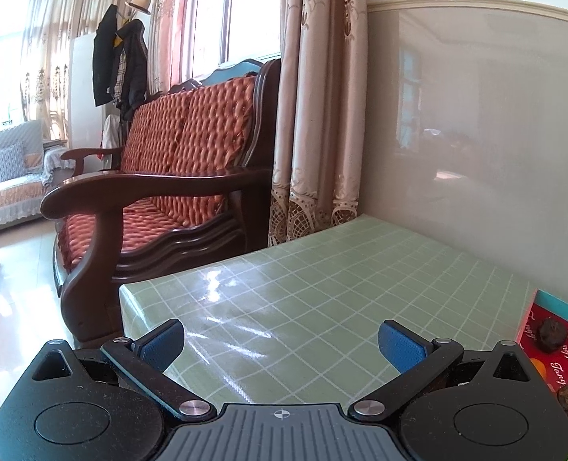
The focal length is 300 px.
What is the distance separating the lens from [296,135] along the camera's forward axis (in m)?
0.626

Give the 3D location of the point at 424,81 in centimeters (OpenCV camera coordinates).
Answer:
(29.9, -32.4, 52.9)

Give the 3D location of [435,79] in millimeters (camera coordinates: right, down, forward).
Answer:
(316, -324, 510)

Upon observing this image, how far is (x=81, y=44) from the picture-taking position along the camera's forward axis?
194.1 centimetres

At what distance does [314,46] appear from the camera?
55.2 cm

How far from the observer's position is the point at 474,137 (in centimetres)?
47.7

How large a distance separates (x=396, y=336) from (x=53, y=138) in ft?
11.051

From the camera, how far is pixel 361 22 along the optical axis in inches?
20.82

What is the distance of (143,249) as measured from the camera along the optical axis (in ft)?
2.089

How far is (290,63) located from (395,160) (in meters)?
0.321

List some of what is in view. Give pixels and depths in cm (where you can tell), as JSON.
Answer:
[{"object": "dark fruit", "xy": [551, 330]}, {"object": "green checked tablecloth", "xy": [322, 286], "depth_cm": 36.4}]

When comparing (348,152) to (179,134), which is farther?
(179,134)

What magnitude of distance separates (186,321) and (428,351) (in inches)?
9.72

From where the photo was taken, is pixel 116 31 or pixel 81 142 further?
pixel 81 142

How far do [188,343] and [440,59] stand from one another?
2.199ft

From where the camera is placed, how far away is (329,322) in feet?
0.974

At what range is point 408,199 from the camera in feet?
2.029

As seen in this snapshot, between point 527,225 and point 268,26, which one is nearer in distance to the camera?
point 527,225
